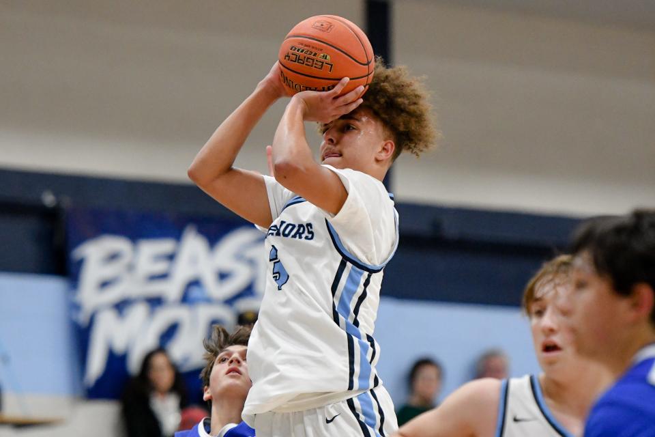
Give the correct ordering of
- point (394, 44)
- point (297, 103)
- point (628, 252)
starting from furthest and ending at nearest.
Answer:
1. point (394, 44)
2. point (297, 103)
3. point (628, 252)

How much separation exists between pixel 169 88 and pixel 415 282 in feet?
11.7

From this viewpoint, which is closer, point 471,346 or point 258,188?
point 258,188

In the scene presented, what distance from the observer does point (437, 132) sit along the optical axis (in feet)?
24.5

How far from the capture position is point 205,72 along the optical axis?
1958 cm

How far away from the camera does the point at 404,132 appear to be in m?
7.15

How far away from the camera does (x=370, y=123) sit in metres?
6.94

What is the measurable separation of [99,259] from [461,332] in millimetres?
4252

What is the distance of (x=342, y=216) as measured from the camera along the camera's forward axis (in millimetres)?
6181

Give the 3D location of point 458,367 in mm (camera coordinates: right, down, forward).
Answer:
(1419, 1611, 19325)

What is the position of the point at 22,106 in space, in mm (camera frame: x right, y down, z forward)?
(-3146, -1150, 18427)

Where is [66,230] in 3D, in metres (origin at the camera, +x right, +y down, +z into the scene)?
(-2.60, 0.12, 17.80)

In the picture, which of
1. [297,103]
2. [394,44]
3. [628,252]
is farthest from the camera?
[394,44]

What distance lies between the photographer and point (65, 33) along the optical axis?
18.8m

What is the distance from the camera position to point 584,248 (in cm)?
382

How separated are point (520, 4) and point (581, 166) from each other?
7.08 ft

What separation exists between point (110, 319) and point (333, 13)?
16.3ft

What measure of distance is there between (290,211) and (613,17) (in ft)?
52.7

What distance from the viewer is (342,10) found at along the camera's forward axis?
67.4 feet

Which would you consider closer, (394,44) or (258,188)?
(258,188)

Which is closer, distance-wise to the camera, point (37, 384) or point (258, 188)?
point (258, 188)

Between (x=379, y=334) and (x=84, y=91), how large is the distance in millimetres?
4010

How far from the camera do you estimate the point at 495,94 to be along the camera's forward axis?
21.6 metres
